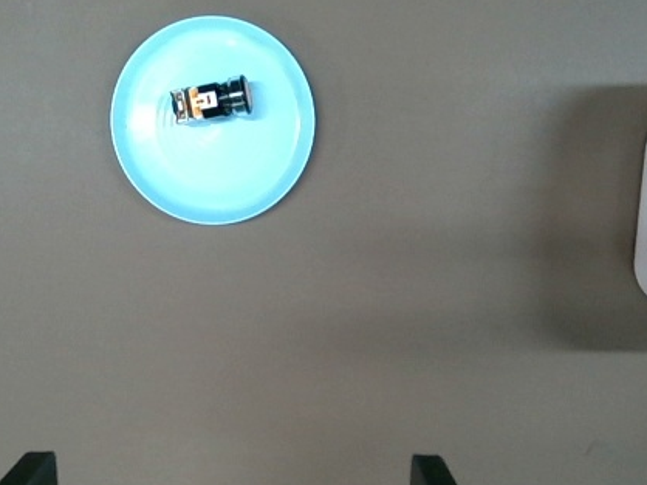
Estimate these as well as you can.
The vertical direction in the picture that takes the orange switch to the light blue plate at (267, 178) is down.
In order to be centred horizontally, the orange switch would have to be shifted to the right.
